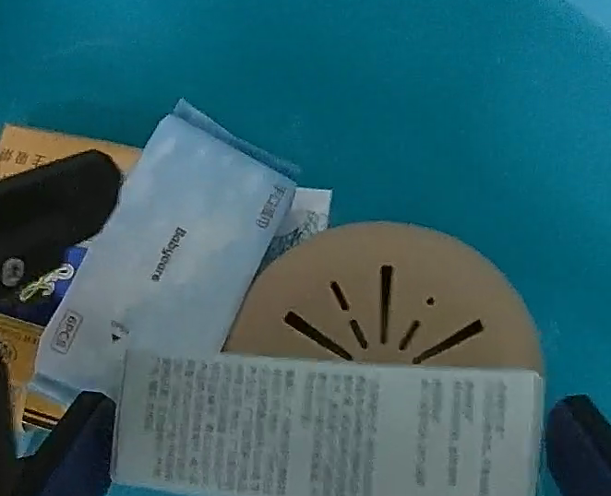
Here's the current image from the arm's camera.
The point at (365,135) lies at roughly 16.0cm from the camera.
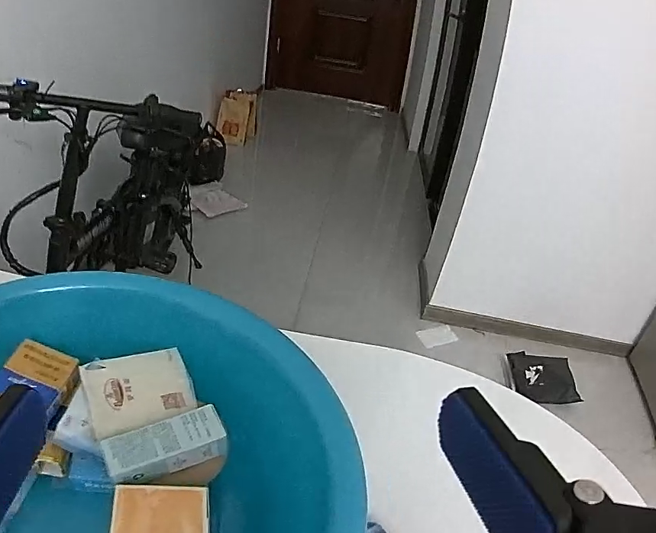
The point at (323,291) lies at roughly 175.2cm from the camera.
